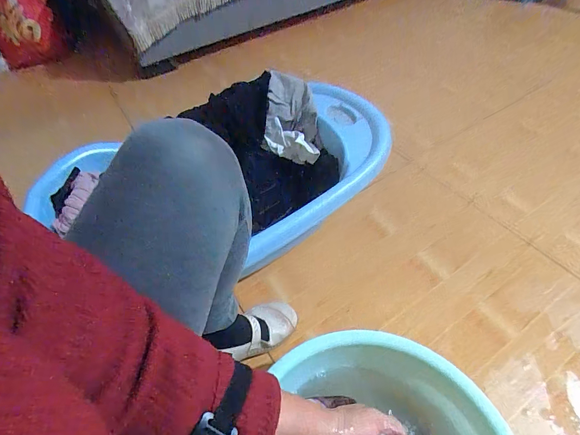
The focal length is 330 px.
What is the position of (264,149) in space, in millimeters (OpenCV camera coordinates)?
(-67, -179, 872)

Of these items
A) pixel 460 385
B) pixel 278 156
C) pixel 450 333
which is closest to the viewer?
pixel 460 385

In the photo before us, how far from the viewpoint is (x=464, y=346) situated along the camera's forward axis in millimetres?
604

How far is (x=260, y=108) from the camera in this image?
847mm

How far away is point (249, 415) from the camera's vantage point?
0.960 ft

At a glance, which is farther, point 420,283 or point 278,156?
point 278,156

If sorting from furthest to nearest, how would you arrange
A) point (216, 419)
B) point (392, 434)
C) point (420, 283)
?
point (420, 283), point (392, 434), point (216, 419)

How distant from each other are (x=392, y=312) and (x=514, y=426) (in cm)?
24.5

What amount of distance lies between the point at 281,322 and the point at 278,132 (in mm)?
462

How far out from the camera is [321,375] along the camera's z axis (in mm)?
547

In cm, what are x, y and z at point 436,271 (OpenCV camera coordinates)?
(31.0, 11.3, 69.7)

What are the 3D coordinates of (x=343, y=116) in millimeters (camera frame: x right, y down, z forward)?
(131, -249, 806)

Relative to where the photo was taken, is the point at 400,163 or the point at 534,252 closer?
the point at 534,252

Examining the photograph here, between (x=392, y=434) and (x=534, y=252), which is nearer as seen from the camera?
(x=392, y=434)

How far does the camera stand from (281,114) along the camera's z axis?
0.83m

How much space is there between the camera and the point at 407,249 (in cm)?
73.7

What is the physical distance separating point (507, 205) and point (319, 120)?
1.678ft

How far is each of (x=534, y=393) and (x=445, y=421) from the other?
0.631ft

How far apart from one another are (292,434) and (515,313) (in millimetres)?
535

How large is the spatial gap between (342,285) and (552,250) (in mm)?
460

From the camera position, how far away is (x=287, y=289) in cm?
73.2

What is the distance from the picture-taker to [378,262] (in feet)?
2.39

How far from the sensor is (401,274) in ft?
2.29
